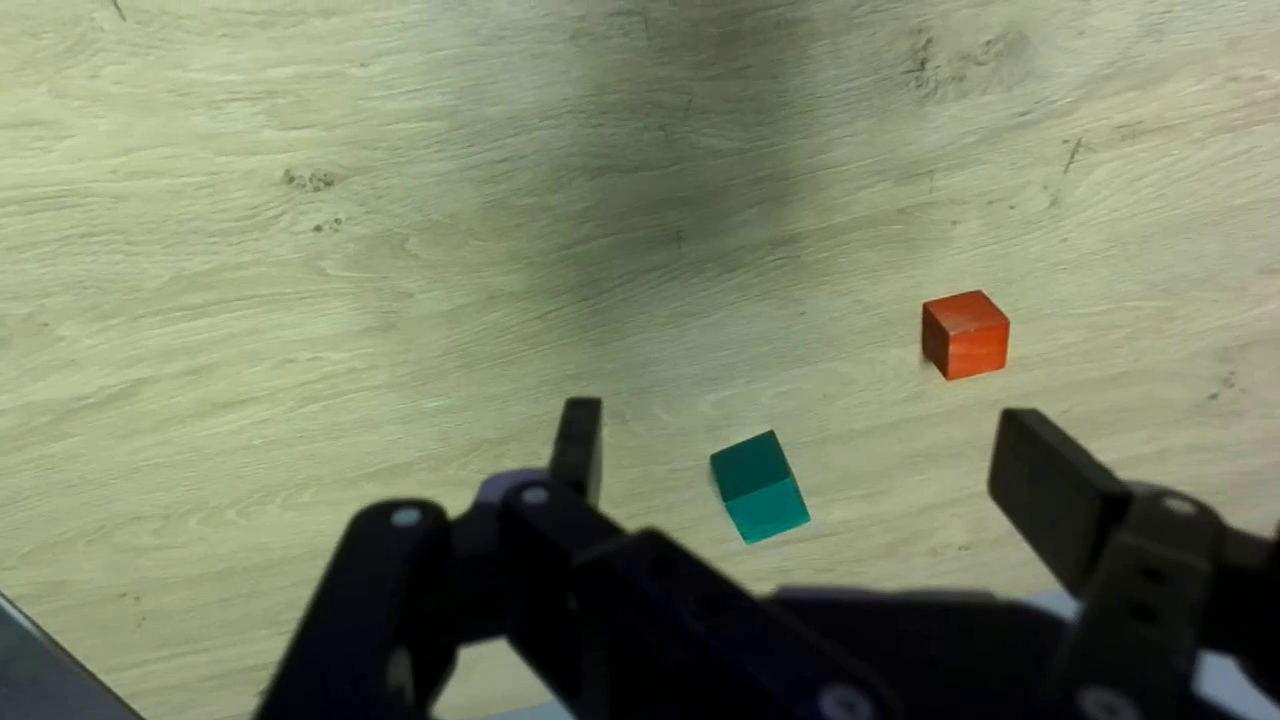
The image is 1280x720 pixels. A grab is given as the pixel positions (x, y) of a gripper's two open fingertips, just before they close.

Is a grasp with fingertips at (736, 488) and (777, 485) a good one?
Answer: No

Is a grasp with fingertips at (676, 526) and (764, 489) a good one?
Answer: No

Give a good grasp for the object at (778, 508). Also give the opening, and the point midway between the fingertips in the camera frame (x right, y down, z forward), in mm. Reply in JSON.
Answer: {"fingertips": [[712, 500], [804, 466]], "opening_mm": 70, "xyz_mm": [82, 87, 528]}

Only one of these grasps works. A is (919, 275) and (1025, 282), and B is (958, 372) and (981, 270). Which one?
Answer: B

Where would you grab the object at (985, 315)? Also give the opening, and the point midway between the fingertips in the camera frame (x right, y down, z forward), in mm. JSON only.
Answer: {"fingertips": [[893, 327], [1020, 288]], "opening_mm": 84, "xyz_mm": [201, -35, 472]}

